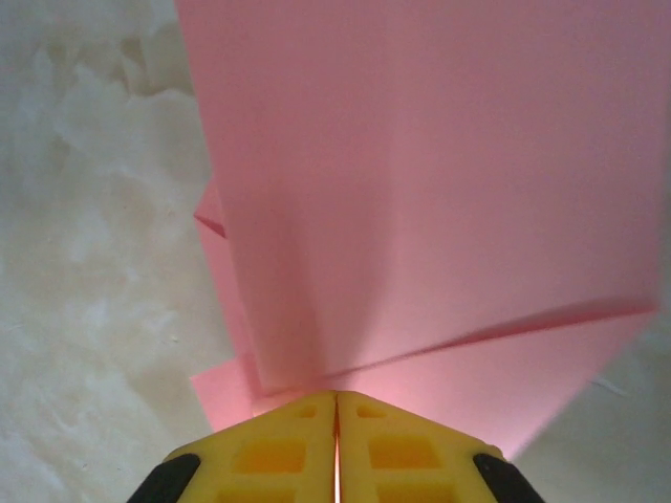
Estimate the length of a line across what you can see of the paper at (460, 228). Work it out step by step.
Actual size ≈ 13.1 cm
Edge pixels: (198, 228), (658, 228)
Size in the image = 658 - 198 = 460 px
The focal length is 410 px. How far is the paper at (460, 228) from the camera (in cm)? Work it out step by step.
Distance = focal length × actual size / size in the image = 410 × 13.1 / 460 = 11.7 cm
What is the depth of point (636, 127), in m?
0.099
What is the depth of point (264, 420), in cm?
7.5
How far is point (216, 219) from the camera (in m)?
0.137
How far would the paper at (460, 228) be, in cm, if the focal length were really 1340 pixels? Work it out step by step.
Distance = focal length × actual size / size in the image = 1340 × 13.1 / 460 = 38.2 cm
